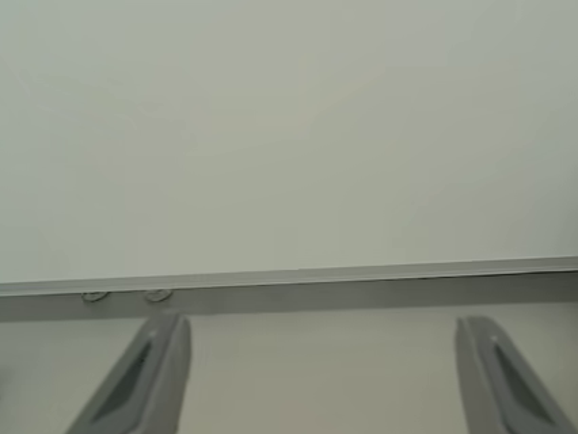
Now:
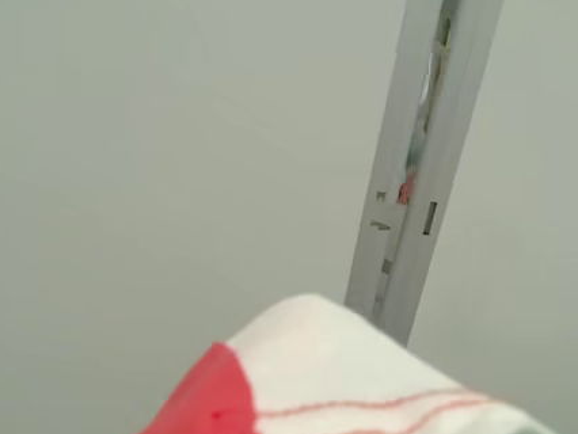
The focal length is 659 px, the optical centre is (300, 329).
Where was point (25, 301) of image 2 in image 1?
[301, 41]
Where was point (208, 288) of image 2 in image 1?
out of view
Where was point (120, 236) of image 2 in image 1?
out of view
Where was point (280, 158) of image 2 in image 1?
out of view
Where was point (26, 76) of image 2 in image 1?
out of view
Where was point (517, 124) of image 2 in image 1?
out of view
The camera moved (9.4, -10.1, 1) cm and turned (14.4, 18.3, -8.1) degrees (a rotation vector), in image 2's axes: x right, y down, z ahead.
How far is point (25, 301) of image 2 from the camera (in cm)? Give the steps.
Same point in image 1: (301, 41)
Lens distortion: small
With the camera's turn undone = (301, 41) rotated by (-14.4, -18.3, 8.1) degrees = (120, 203)
Shift in y = 203 - 301 = -98 px
Pixels from centre = 203 - 329 = -126 px
Depth = (focal length * move down - pixels from centre * move ahead) / shift = (659 * (-10.1) - (-126) * 1) / (-98) = (-6655.9 - (-126)) / (-98) = -6529.9 / (-98) = 66.6 cm
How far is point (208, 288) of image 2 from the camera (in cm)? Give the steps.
Same point in image 1: out of view, so can't triangulate
Depth: about 68.0 cm
